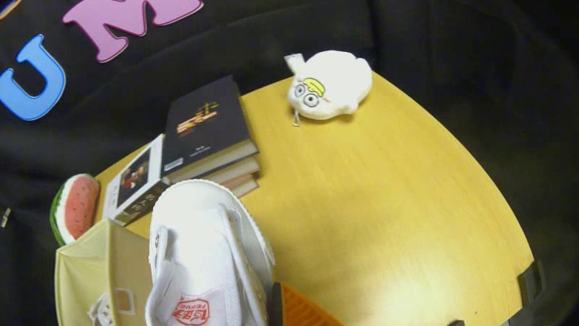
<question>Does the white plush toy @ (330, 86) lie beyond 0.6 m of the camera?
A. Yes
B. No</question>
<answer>B</answer>
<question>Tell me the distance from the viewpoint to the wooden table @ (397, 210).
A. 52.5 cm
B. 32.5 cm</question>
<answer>B</answer>
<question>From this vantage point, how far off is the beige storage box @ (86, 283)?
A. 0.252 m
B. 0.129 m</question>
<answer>A</answer>
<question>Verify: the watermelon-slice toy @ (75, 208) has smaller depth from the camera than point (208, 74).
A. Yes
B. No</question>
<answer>A</answer>
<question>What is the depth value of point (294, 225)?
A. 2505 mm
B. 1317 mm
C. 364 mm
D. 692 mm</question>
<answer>C</answer>
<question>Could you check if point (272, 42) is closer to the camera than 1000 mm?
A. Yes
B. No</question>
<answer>A</answer>
